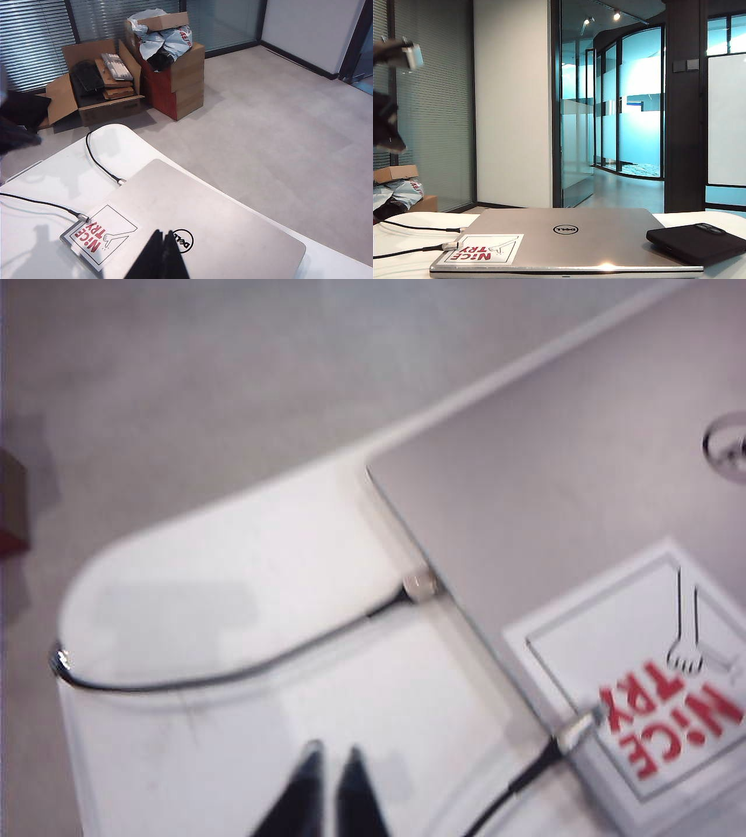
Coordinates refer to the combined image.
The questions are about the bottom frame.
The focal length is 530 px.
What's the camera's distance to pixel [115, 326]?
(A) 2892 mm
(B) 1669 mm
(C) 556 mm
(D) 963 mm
B

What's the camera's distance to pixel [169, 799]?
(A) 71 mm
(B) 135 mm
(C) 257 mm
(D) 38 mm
C

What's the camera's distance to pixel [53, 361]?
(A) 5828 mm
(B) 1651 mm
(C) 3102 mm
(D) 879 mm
B

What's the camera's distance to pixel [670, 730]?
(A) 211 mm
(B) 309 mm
A

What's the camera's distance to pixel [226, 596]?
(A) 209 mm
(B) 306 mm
B

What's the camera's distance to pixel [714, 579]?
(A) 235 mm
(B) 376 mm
A

